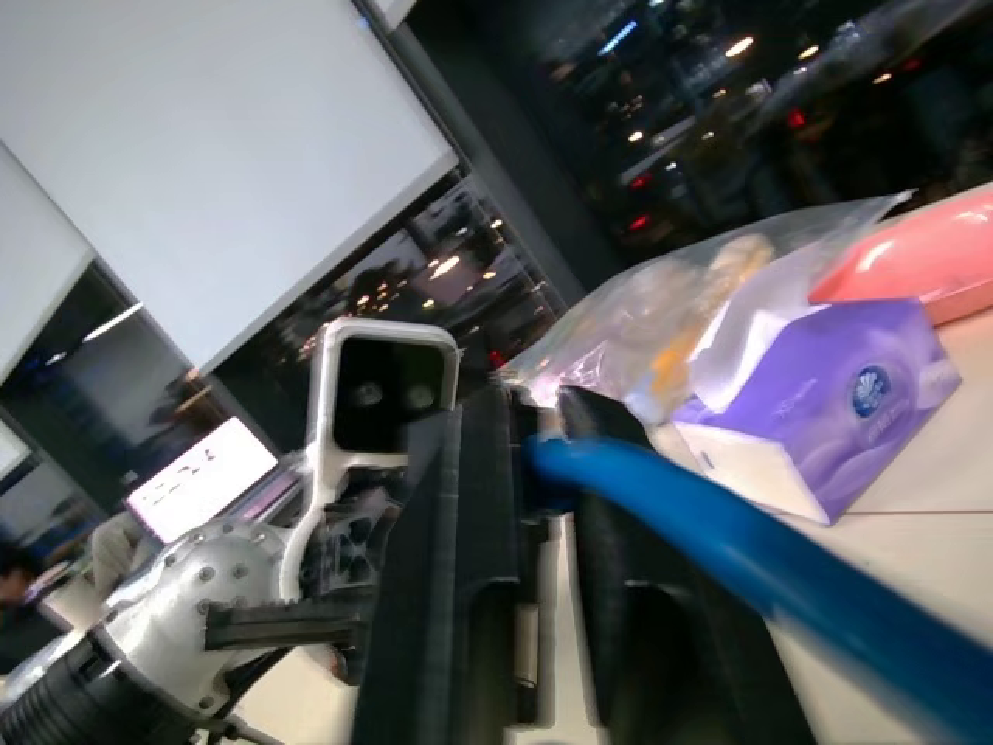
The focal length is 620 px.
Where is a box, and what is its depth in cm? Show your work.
Pixel: (854, 376)
Endpoints: (772, 338), (879, 473)
Size in pixels = √((879 - 772)² + (473 - 338)²) = 172 px
Physical size ≈ 9.2 cm
Distance = focal length · physical size / size in pixels = 620 · 9.2 / 172 = 33.2 cm
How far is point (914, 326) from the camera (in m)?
0.337
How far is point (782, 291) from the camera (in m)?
0.370
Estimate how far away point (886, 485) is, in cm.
31.7
